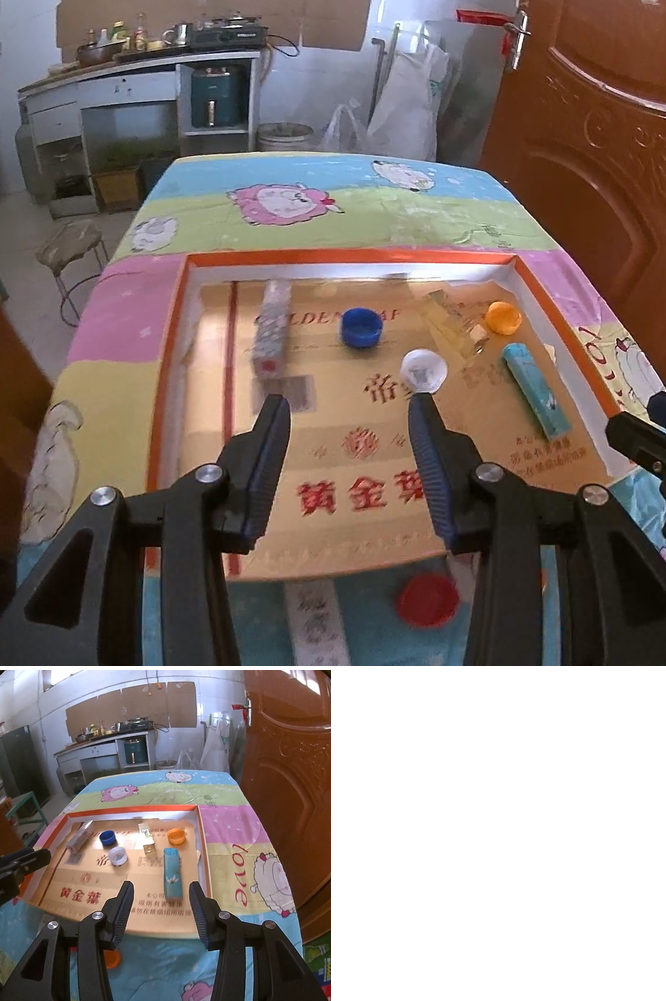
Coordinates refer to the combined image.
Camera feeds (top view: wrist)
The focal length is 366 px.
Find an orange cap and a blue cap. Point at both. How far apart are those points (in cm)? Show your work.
Orange cap: at (502, 316), depth ≈ 28.9 cm
Blue cap: at (360, 327), depth ≈ 26.2 cm
Offset in the image plane ≈ 12.1 cm
Depth offset = 28.9 - 26.2 = 2.7 cm
Distance = √(offset in the image plane² + depth offset²) = √(12.1² + 2.7²) = 12.4 cm
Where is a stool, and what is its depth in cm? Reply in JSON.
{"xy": [74, 251], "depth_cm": 87.7}
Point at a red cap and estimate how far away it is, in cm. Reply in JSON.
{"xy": [427, 599], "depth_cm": 13.7}
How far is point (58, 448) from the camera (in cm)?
16.1
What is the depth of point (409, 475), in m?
0.194
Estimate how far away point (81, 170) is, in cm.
136.1
